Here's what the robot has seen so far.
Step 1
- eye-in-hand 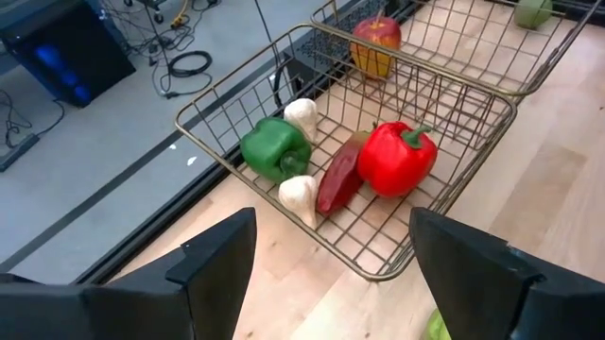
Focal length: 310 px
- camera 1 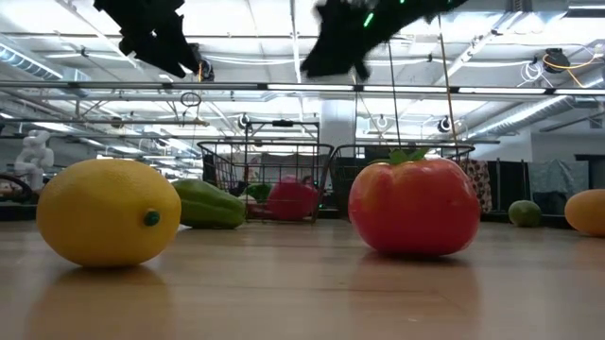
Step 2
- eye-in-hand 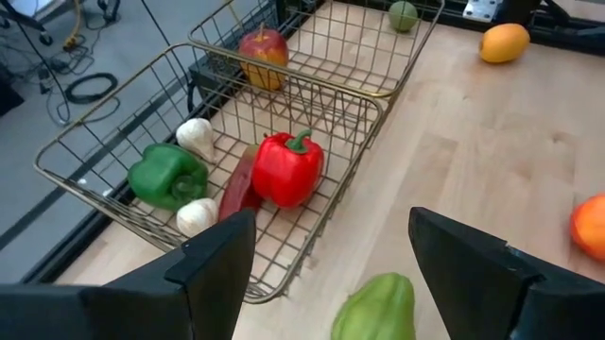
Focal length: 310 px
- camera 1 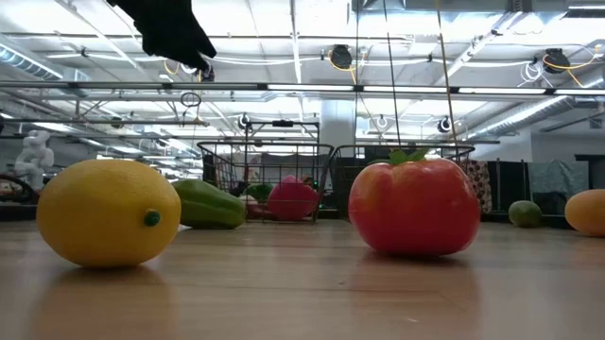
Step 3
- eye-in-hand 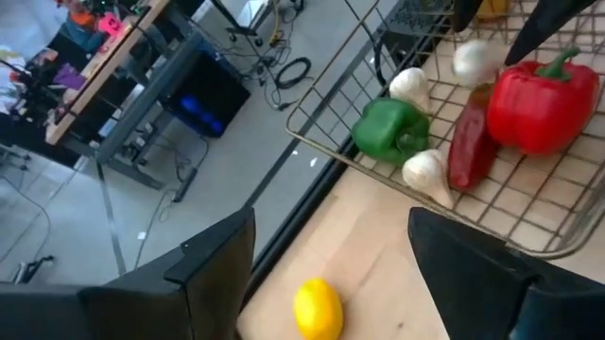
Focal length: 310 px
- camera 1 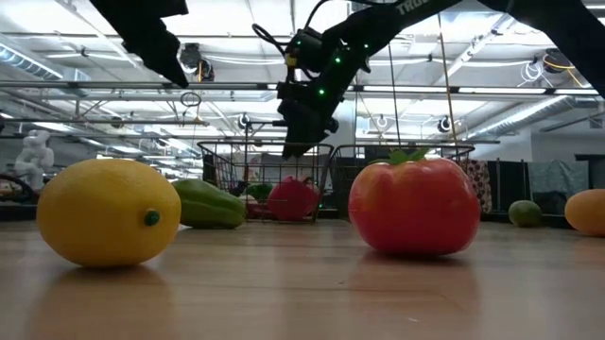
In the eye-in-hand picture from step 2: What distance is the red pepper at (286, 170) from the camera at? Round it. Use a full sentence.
Looking through the camera, the red pepper at (286, 170) is about 33cm away.
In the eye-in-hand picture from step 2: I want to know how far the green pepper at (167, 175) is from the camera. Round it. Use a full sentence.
From the lens, the green pepper at (167, 175) is about 33cm away.
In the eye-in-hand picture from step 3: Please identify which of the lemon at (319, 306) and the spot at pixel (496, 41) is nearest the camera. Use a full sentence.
Between the lemon at (319, 306) and the spot at pixel (496, 41), the lens is nearest to the lemon at (319, 306).
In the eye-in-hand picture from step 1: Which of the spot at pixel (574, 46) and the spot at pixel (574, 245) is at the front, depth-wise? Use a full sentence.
Between the spot at pixel (574, 46) and the spot at pixel (574, 245), the one closer to the camera is the spot at pixel (574, 245).
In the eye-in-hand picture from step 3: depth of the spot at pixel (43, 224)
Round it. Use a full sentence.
Measured from the camera, the spot at pixel (43, 224) is 392cm away.
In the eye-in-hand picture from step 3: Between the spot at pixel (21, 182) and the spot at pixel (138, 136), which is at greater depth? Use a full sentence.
Ranking the spot at pixel (21, 182) and the spot at pixel (138, 136) by depth, the farther comes out as the spot at pixel (21, 182).
